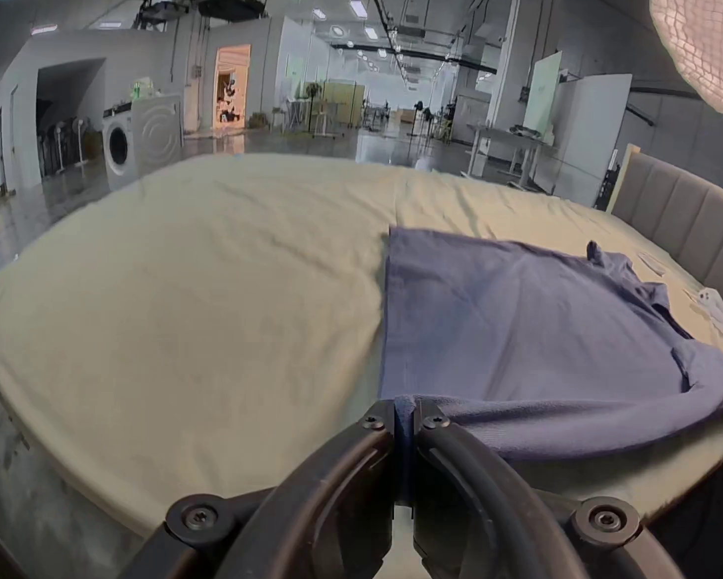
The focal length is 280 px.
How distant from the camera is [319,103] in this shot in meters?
5.225

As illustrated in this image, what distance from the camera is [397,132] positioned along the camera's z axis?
19.666 ft

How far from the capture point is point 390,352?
25.7cm

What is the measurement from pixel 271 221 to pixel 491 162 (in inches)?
228.77

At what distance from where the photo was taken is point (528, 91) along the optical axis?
4196mm

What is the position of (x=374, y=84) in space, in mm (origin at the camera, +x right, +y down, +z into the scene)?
(149, -5091, 5856)

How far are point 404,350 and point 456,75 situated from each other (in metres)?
7.680

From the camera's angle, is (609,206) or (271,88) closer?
(609,206)

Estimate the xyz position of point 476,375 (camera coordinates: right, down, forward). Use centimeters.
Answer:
(10.2, 7.9, 23.4)

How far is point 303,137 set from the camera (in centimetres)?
495.4

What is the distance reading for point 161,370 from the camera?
0.215 metres

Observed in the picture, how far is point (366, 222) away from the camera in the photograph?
0.509 m

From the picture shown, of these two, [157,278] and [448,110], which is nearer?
[157,278]

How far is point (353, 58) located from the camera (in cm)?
561.8

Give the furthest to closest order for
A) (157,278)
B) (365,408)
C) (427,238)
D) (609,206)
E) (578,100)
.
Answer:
1. (578,100)
2. (609,206)
3. (427,238)
4. (157,278)
5. (365,408)

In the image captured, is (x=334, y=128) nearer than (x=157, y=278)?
No

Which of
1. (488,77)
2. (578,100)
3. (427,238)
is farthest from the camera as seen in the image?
(488,77)

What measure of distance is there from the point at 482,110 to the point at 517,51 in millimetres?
1877

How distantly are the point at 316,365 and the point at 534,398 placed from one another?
19.9 cm

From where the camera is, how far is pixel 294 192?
0.628 m

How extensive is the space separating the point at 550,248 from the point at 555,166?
11.961 feet

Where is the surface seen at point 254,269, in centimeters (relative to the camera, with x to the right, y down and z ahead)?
(-14.2, -2.5, 35.8)

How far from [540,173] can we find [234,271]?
4.540 metres
